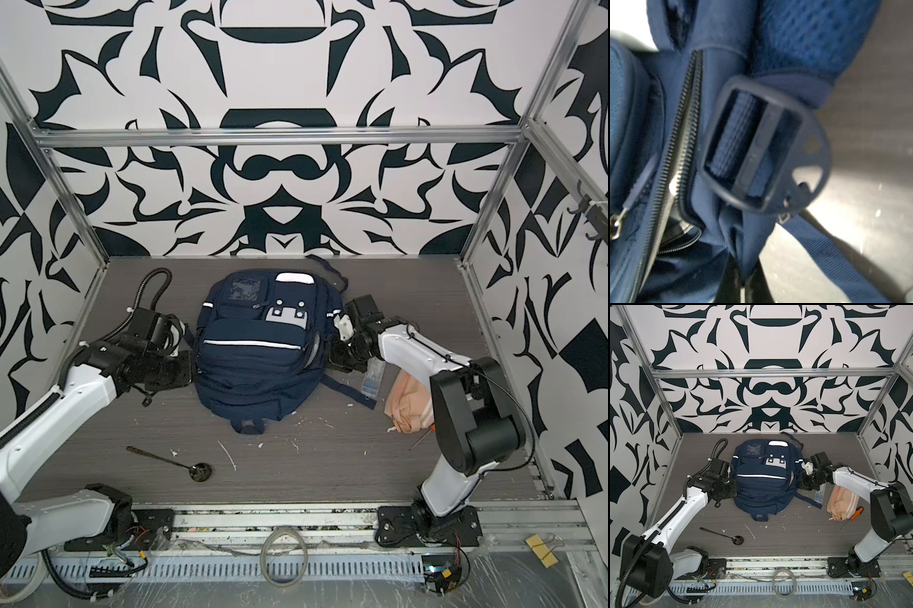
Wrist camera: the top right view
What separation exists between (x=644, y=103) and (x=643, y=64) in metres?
0.022

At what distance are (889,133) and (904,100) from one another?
1.8cm

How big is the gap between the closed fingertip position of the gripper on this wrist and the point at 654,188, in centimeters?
5.6

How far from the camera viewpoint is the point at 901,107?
10.4 cm

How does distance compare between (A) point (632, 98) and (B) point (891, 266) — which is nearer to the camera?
(A) point (632, 98)

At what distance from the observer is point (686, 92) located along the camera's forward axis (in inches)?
2.50

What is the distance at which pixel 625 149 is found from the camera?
0.259 feet

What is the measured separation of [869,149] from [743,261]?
0.323ft

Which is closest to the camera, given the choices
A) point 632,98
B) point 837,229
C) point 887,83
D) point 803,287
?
point 632,98

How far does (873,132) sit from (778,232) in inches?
4.28

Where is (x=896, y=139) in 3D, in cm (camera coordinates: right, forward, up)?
(7.9, 10.8, 0.7)

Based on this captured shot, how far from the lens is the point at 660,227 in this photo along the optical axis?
8.1 cm

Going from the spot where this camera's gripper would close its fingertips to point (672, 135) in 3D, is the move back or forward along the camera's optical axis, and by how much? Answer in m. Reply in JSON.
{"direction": "back", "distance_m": 0.023}

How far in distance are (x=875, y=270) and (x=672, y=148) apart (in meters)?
0.156

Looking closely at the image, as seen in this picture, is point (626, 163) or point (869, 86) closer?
point (626, 163)

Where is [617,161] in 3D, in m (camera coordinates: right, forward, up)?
(-0.073, 0.079, -0.005)

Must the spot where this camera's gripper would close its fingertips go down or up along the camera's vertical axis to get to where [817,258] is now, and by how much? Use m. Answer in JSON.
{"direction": "down", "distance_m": 0.031}

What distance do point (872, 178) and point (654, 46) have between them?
144 millimetres

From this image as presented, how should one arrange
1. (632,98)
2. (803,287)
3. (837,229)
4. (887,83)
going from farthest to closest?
(803,287) → (837,229) → (887,83) → (632,98)

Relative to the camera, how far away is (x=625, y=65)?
7.4 cm

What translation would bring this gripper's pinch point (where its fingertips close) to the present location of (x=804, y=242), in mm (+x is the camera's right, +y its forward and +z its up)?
(46, 55, -22)

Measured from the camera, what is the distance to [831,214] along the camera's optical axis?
0.442ft

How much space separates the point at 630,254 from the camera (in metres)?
0.087

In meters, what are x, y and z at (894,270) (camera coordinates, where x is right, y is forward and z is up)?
(0.089, 0.124, -0.075)

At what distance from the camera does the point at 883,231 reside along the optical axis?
0.122m

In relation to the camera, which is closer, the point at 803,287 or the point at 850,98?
the point at 850,98

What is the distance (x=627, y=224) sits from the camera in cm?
8.6
